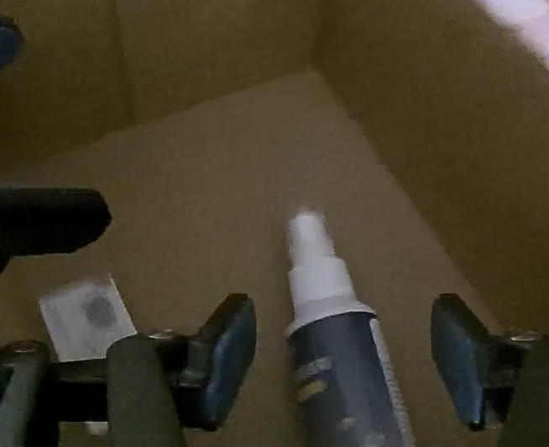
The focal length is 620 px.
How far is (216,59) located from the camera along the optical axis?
0.27 m

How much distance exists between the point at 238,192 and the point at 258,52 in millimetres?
67

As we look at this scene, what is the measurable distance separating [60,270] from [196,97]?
10.1 cm

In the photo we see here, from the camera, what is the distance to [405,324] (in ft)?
0.78

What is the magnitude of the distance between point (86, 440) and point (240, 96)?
171 mm

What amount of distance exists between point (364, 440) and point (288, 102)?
0.17 meters

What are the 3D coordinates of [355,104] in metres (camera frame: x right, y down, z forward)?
(0.036, -0.053, 0.278)

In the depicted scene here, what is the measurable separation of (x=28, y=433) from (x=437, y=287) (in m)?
0.20

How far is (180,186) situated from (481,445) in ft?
0.53

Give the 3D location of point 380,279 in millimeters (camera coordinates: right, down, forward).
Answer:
(42, 23, 248)

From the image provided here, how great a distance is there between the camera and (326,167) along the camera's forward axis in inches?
10.83

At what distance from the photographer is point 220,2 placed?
24.5 cm

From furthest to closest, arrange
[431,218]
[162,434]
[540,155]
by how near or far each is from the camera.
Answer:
[431,218] > [540,155] > [162,434]

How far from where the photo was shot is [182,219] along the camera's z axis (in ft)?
0.86

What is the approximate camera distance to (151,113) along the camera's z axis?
28.3cm

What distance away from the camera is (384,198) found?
0.875ft

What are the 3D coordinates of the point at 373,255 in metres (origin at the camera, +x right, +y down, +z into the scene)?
(0.040, 0.013, 0.254)

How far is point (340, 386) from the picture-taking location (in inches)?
7.62

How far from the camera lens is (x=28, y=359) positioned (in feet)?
0.29

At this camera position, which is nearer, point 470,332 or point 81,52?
point 470,332

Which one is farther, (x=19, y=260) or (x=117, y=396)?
(x=19, y=260)

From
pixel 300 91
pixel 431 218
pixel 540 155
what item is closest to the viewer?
pixel 540 155

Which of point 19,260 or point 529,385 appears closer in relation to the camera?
point 529,385
